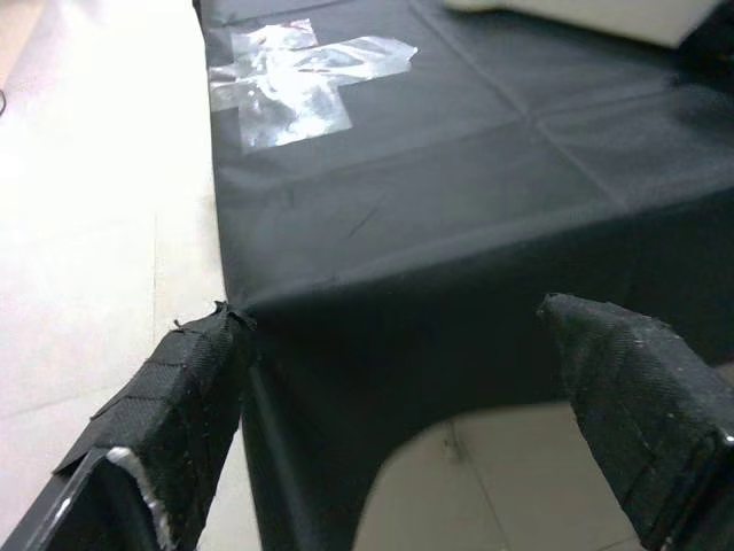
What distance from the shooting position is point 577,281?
186 millimetres

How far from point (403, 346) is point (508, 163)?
0.088m

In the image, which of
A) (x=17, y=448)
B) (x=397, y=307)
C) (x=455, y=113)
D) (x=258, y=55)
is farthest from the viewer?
(x=17, y=448)

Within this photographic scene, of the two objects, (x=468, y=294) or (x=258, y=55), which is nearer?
(x=468, y=294)

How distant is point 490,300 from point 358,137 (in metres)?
0.096

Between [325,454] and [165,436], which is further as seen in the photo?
[325,454]

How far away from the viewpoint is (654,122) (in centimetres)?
20.7

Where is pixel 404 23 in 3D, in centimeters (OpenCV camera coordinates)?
(1.8, -15.8, 29.1)

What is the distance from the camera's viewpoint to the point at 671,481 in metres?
0.065

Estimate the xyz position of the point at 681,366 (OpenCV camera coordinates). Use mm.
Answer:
(45, 13, 69)

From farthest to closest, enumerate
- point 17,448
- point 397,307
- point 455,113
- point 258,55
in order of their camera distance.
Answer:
1. point 17,448
2. point 258,55
3. point 455,113
4. point 397,307

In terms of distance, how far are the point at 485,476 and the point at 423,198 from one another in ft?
2.461

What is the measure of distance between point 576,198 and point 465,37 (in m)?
0.144

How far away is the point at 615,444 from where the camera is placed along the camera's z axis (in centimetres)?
7.8

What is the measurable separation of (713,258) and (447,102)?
0.440ft

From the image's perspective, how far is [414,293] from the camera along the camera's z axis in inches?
6.70

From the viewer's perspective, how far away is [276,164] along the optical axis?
0.682 feet

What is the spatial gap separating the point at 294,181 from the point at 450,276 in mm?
78

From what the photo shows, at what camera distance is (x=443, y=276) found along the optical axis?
0.561ft

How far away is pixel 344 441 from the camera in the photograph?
19.4 cm

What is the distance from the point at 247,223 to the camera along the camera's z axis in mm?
186

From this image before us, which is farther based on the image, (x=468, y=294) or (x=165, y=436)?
(x=468, y=294)

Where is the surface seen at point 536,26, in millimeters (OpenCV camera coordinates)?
(94, -147, 276)
